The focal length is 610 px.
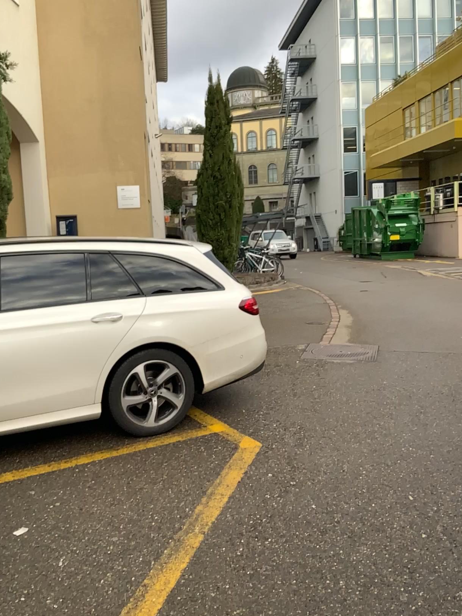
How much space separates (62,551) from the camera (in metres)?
2.97

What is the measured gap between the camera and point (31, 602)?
2.58 metres

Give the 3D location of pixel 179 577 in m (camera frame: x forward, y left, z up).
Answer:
(2.74, 0.23, -1.19)

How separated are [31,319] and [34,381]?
420mm

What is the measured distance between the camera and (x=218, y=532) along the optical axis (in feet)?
10.2

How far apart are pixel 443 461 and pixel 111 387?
7.55 ft

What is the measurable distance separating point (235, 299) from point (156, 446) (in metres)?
1.36

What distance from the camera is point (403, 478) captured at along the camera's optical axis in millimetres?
3690

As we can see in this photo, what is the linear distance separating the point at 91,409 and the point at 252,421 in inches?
48.4

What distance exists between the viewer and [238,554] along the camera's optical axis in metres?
2.90

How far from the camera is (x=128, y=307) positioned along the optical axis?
452 centimetres

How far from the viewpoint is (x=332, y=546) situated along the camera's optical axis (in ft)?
9.69

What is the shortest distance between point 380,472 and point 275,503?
769 mm

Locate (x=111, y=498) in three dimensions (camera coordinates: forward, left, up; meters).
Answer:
(3.52, 0.69, -1.09)

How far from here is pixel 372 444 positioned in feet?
13.8

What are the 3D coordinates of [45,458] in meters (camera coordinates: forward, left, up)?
(4.12, 1.25, -1.01)

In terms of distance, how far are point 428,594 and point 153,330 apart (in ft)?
8.26

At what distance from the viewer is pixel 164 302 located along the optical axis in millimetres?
4703
